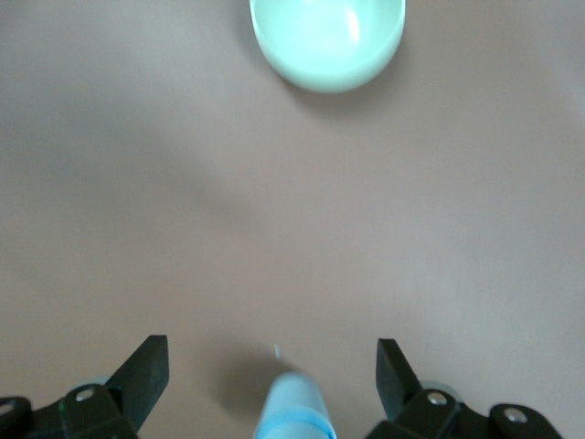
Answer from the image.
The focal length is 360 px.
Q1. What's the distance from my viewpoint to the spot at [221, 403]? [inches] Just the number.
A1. 15.5

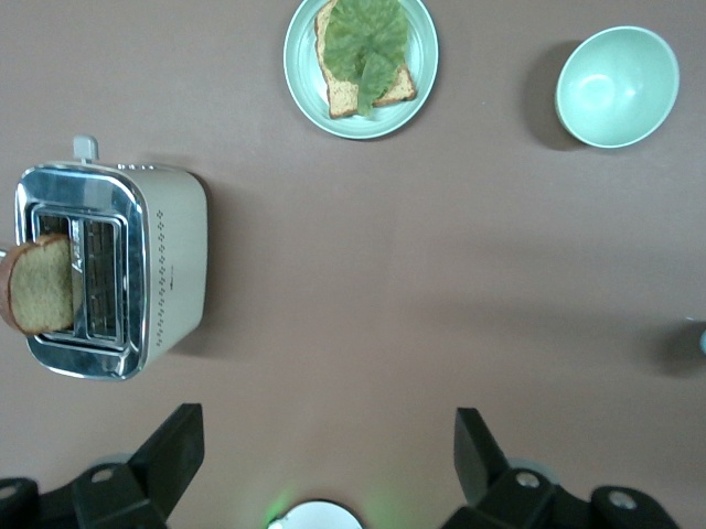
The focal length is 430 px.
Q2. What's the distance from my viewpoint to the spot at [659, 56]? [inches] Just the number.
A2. 19.6

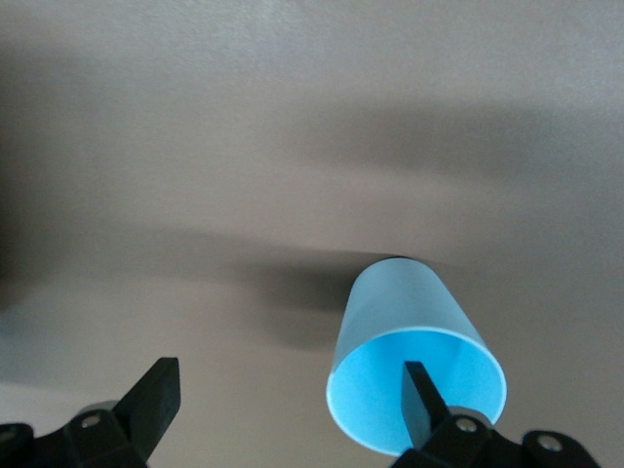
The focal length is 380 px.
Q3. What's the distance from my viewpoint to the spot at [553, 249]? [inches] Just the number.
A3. 8.6

